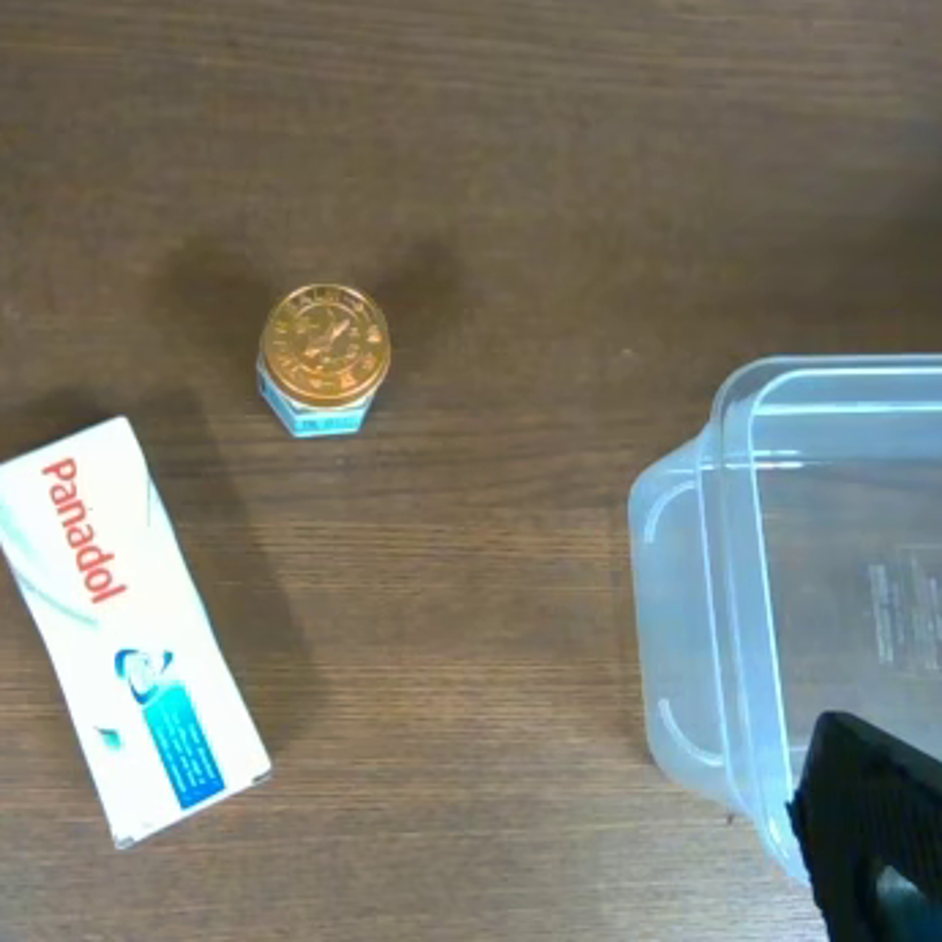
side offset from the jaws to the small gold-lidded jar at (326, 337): Left by 17 millimetres
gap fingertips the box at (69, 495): 204 millimetres
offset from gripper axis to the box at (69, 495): Left by 96 millimetres / down by 60 millimetres
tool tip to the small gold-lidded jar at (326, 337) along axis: 188 millimetres
